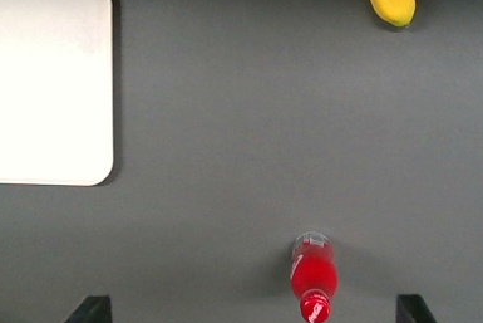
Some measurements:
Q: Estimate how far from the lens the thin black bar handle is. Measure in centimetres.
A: I don't see the thin black bar handle anywhere in the frame.
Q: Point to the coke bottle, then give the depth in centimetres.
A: <313, 279>, 49.6 cm
